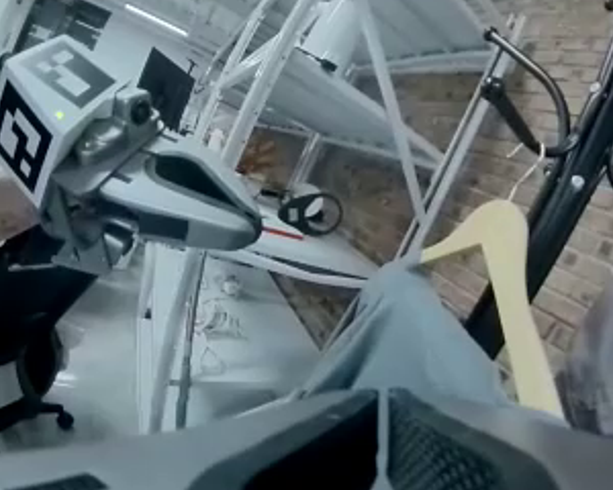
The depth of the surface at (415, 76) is 4.0 feet.
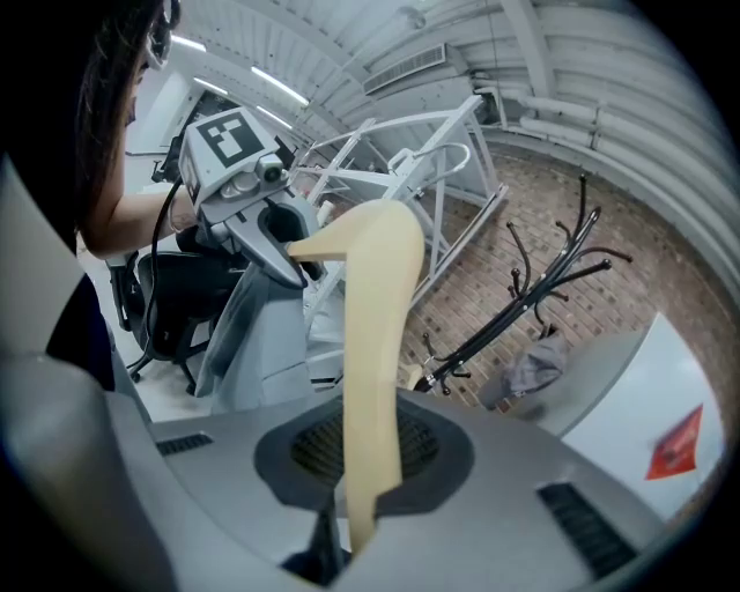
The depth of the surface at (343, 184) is 4.3 feet.
